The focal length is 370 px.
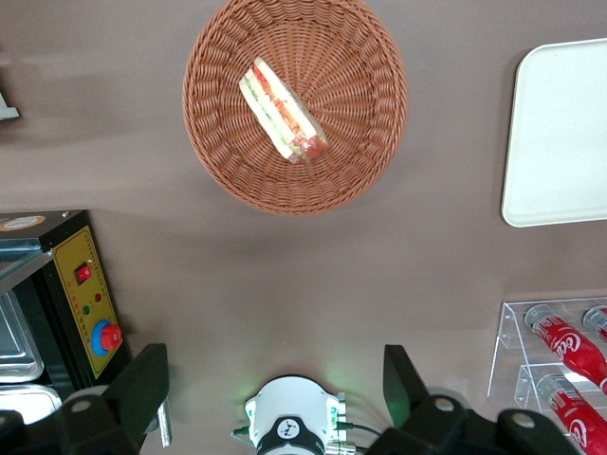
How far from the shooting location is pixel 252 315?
0.669 m

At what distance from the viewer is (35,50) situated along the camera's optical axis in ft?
1.642

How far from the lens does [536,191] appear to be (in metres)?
0.578

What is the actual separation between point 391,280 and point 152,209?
41.7 centimetres

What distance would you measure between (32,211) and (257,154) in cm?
37.8

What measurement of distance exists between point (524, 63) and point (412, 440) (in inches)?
22.63

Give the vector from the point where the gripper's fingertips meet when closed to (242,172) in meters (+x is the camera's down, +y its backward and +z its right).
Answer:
(-0.141, -0.379, -0.082)

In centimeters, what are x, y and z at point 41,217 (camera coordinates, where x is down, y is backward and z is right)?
(-2.3, -55.5, -40.2)

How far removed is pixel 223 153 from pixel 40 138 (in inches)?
11.02

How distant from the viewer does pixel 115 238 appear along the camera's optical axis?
0.609m

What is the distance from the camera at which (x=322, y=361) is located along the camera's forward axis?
71.1 centimetres

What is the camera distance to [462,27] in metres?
0.490

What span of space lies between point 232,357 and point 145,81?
0.502 metres

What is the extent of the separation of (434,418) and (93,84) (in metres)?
0.596

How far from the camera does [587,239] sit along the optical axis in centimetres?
61.2

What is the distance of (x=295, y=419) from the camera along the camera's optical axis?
631 mm

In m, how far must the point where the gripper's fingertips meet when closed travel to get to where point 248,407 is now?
0.645

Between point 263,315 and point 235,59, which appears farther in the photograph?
point 263,315

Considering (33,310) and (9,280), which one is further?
(33,310)

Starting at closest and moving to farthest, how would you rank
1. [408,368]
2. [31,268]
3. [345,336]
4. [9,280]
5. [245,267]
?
[408,368] < [9,280] < [31,268] < [245,267] < [345,336]

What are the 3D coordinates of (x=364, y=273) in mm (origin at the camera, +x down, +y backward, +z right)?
(71, -636, 101)

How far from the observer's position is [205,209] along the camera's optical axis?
0.590 m

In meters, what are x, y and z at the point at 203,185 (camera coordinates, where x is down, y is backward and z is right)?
(-0.074, -0.574, -0.160)

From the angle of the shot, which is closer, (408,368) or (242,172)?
(408,368)

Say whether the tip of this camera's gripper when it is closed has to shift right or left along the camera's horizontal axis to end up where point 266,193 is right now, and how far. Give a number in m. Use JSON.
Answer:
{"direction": "left", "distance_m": 0.045}

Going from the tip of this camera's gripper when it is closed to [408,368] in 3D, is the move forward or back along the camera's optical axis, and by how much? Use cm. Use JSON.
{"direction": "back", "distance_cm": 3.7}

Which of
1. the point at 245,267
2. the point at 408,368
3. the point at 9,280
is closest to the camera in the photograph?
the point at 408,368
